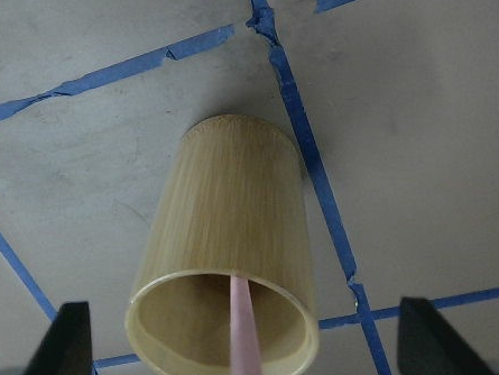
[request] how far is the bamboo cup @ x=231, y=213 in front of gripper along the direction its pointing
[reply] Approximately 7.6 centimetres.
